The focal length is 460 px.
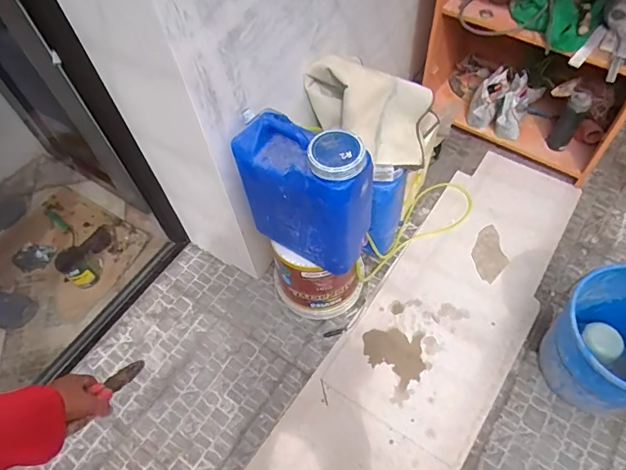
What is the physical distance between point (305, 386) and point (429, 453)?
1.353 feet

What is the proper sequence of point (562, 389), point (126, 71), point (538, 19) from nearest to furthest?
point (126, 71) < point (562, 389) < point (538, 19)

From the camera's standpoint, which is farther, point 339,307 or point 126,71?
point 339,307

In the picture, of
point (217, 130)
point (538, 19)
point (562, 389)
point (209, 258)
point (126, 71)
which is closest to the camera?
point (126, 71)

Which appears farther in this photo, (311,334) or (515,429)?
(311,334)

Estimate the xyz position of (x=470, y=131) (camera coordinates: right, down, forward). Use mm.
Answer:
(669, -441, 1956)

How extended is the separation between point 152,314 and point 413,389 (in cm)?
93.8

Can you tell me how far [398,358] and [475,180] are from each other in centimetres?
81.5

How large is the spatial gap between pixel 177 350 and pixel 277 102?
0.888 meters

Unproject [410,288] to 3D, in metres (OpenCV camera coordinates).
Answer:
(0.340, 0.187, 1.602)

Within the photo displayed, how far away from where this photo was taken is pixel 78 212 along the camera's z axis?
1863 mm

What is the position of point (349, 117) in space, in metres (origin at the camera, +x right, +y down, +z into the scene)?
(0.102, -0.333, 1.304)

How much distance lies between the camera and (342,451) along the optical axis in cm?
135.3

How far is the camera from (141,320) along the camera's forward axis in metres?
1.638

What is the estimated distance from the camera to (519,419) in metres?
1.369

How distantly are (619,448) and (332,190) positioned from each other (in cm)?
113.8

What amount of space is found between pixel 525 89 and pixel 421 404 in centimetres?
129.0

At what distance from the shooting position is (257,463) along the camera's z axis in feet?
4.406

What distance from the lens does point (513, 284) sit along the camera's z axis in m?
1.605

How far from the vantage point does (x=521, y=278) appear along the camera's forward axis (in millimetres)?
1613

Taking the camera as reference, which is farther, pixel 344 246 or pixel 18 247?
pixel 18 247

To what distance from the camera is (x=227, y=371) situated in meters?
1.506

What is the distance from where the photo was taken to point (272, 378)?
1.490 m
